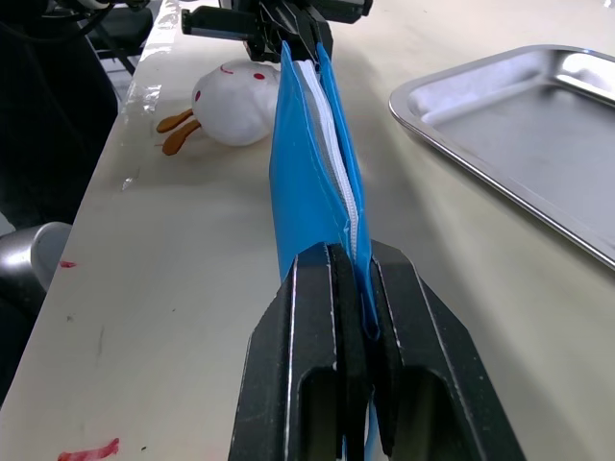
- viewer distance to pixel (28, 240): 344 millimeters.
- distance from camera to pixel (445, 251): 189 millimeters.
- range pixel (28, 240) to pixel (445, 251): 359 millimeters.
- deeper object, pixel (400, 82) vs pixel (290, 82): Pixel (400, 82).
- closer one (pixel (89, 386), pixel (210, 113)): Pixel (89, 386).
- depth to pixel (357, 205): 94 millimeters.
